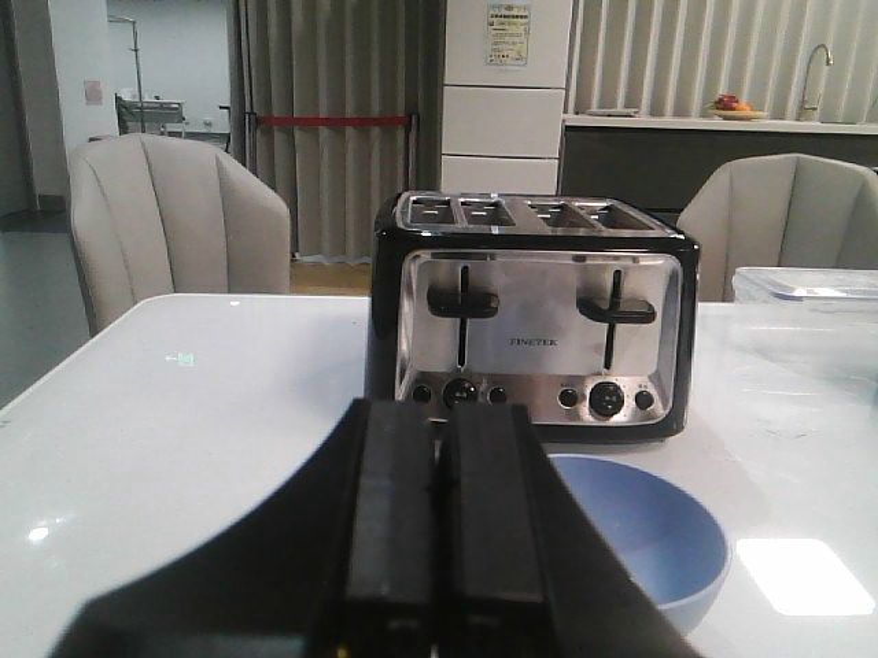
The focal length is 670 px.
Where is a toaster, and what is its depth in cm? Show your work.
Position in the image: (535, 315)
Opposite edges: (374, 307), (695, 325)
Size in pixels = √((695 - 374)² + (325 - 307)²) = 322 px
Real size ≈ 24.9 cm
Depth = focal length × real size / size in pixels = 670 × 24.9 / 322 = 51.8 cm
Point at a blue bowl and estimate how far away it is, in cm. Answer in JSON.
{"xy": [659, 542], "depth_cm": 39.4}
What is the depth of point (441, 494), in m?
0.098
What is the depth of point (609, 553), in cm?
8.0
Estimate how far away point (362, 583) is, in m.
0.074
